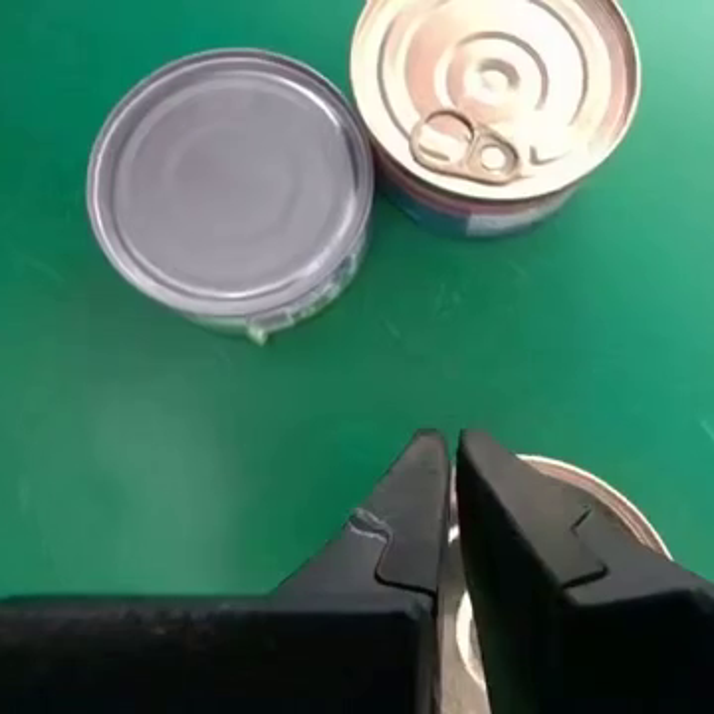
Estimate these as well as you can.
How much is the width of the silver-lidded tin at x=231, y=171? Answer: About 8.6cm across.
how far between the gold-lidded tin at x=494, y=80 and the silver-lidded tin at x=231, y=171 Answer: They're about 8.5cm apart.
